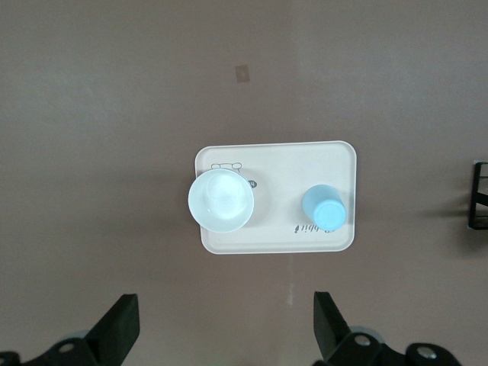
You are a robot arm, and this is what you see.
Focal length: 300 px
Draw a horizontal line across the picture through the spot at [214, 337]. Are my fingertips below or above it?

Above

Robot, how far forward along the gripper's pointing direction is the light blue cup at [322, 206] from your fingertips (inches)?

12.7

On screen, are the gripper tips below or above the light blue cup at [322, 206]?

Below

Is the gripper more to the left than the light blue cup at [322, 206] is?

Yes

